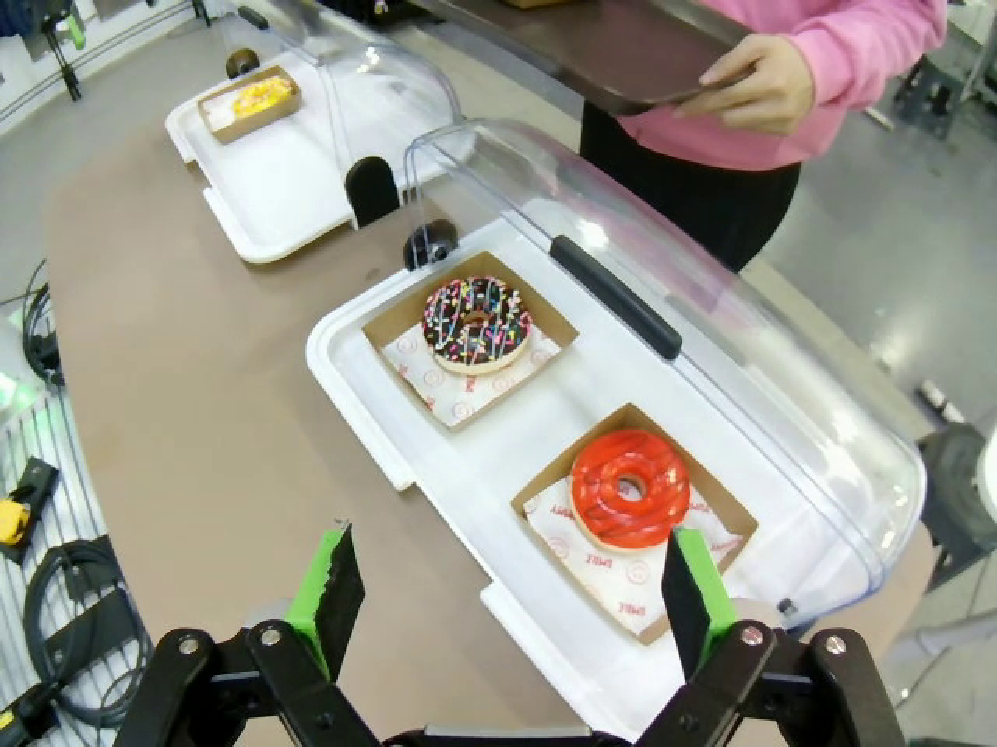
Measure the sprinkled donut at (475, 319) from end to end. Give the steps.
Actual span ≈ 8.9 cm
Opposite edges: (430, 348), (522, 302)
Apparent span = √((522 − 430)² + (348 − 302)²) = 103 px
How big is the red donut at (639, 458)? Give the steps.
Actual span ≈ 9.0 cm
Opposite edges: (630, 430), (630, 550)
Apparent span = 550 − 430 = 120 px
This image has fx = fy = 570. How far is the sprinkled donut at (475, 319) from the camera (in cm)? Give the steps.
Distance from the camera = focal length × actual span / apparent span = 570 × 8.9 / 103 = 49.3 cm
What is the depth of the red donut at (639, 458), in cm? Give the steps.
Distance from the camera = focal length × actual span / apparent span = 570 × 9.0 / 120 = 42.8 cm
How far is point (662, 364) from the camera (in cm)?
49.0
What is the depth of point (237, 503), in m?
0.44
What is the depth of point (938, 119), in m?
2.35
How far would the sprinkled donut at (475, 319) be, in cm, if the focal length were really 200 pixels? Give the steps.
Distance from the camera = focal length × actual span / apparent span = 200 × 8.9 / 103 = 17.3 cm
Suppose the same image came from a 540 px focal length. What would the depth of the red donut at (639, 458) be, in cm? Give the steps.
Distance from the camera = focal length × actual span / apparent span = 540 × 9.0 / 120 = 40.5 cm
